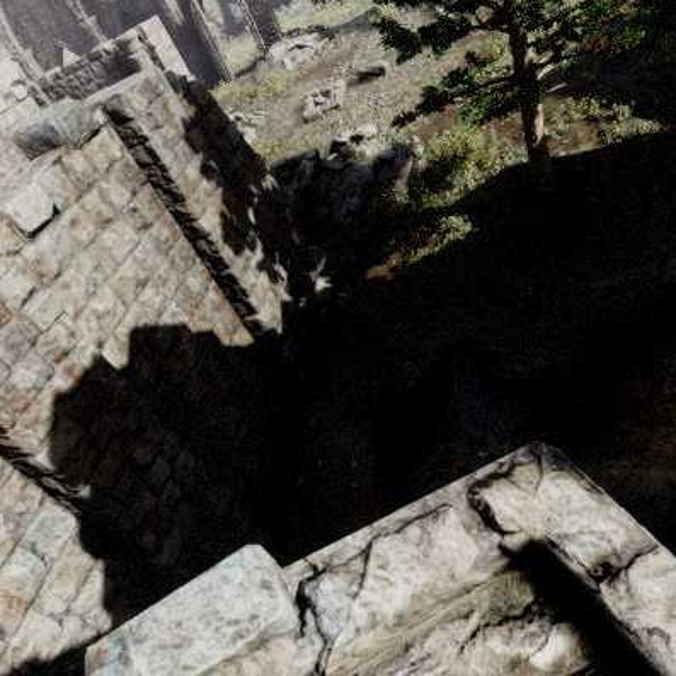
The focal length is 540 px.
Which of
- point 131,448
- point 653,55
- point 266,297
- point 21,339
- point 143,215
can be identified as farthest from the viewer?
point 653,55

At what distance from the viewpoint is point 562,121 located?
11559 mm

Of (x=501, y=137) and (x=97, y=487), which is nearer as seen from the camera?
(x=97, y=487)

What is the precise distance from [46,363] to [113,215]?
2.52m

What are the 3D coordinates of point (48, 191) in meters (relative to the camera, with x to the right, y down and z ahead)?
(-3.30, -1.69, 6.03)

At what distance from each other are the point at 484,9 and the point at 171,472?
1604cm

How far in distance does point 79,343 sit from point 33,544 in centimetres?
195

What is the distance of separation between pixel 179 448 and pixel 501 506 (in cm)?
594

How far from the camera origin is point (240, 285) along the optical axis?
897 cm

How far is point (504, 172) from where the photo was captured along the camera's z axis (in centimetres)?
1145

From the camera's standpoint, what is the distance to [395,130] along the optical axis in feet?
47.2

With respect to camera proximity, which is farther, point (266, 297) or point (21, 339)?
point (266, 297)

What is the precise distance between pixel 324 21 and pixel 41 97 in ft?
40.6

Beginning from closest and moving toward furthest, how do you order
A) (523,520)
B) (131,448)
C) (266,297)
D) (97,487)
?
1. (523,520)
2. (97,487)
3. (131,448)
4. (266,297)

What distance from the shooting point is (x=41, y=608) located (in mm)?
5304

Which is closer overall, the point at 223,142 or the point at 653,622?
the point at 653,622

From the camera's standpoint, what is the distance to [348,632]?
136 cm

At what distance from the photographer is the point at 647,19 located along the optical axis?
619 cm

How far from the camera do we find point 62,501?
5.60 metres

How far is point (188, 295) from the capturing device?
8.20 metres

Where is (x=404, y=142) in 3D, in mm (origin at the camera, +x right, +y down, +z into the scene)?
(1716, -5127, 13812)

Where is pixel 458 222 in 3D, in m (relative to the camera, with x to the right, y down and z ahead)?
(2.49, -2.44, 11.17)

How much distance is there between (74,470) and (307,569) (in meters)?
4.70
